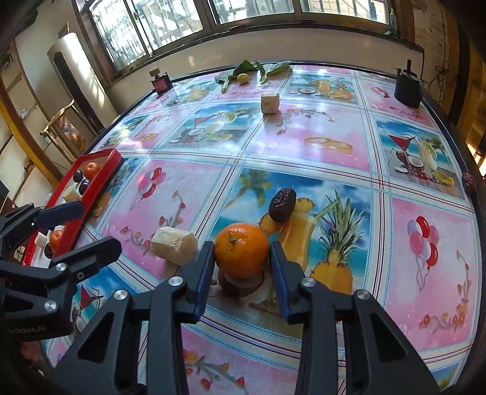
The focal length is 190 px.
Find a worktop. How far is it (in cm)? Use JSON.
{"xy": [319, 145], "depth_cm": 17.8}
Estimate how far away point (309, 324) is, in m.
0.053
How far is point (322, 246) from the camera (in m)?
0.120
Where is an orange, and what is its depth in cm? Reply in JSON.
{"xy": [242, 249], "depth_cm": 10.3}
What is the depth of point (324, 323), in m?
0.051
